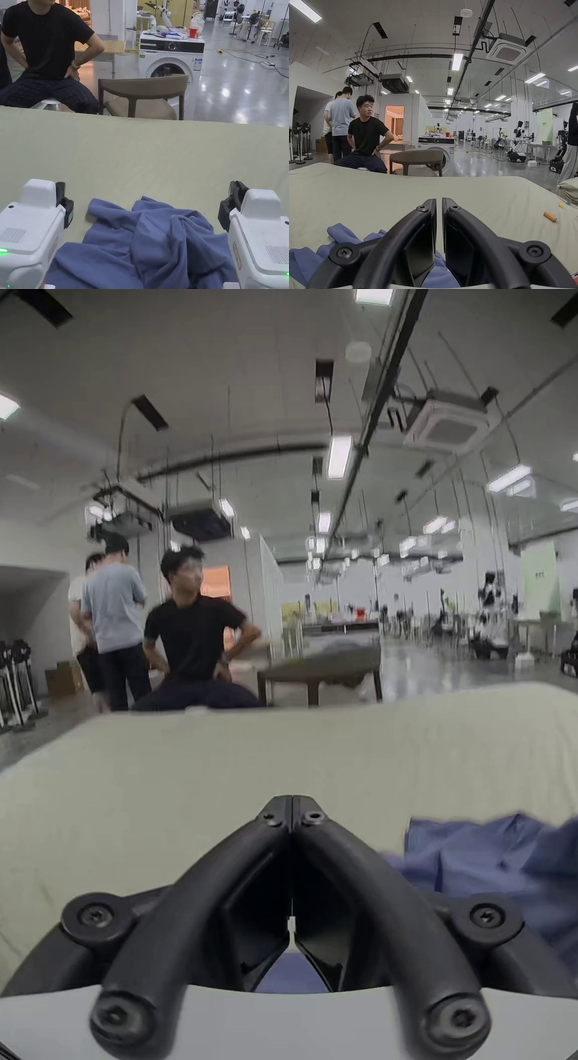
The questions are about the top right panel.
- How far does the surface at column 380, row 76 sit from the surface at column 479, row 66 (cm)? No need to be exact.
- 548 cm
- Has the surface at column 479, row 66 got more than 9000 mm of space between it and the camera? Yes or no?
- No
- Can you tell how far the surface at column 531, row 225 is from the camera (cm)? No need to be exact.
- 35 cm
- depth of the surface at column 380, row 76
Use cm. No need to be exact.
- 535 cm
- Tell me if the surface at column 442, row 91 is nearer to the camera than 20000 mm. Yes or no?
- Yes
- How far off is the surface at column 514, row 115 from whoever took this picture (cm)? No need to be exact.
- 616 cm
